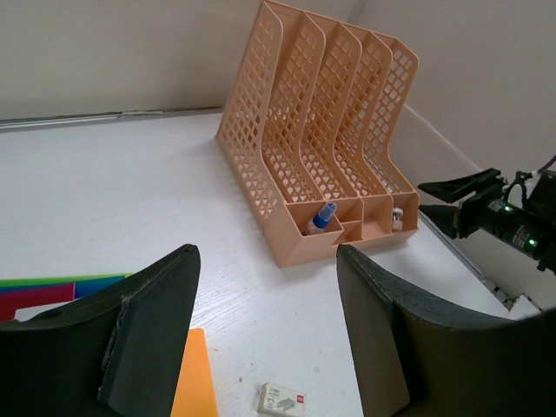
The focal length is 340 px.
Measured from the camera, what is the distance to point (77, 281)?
40.0 centimetres

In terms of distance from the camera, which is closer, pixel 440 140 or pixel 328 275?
pixel 328 275

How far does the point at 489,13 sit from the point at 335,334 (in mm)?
679

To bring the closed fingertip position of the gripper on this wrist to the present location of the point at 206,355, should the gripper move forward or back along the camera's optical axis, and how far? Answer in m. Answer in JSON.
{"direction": "forward", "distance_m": 0.233}

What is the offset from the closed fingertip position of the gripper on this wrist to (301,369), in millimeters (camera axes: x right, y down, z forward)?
(34, 192, 302)

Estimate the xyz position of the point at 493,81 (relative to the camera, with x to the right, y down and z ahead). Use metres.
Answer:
(0.435, -0.270, 0.686)

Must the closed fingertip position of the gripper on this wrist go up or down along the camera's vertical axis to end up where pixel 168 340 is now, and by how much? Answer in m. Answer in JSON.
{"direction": "down", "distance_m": 0.025}

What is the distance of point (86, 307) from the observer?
0.256 feet

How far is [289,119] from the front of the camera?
2.044 ft

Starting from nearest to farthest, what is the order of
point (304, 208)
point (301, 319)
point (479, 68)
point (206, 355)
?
point (206, 355)
point (301, 319)
point (304, 208)
point (479, 68)

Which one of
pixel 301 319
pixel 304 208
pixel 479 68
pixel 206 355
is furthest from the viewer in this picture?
pixel 479 68

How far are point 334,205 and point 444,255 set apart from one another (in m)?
0.39

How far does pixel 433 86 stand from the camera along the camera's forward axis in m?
0.77

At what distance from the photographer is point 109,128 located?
0.60 meters

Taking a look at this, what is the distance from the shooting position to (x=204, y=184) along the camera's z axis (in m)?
0.60

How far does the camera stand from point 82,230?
0.46 meters

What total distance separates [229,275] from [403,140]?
593mm

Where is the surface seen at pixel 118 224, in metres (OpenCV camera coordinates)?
(-0.233, 0.016, 0.486)

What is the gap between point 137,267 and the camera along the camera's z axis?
0.46m

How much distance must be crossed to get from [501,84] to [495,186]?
27.8 centimetres

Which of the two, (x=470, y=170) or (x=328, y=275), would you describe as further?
(x=470, y=170)

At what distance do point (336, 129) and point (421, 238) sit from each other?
32.2 centimetres

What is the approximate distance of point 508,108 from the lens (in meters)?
0.68

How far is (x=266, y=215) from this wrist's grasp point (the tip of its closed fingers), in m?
0.42

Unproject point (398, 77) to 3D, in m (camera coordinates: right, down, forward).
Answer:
(0.238, -0.275, 0.684)

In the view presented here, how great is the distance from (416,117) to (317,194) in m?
0.41
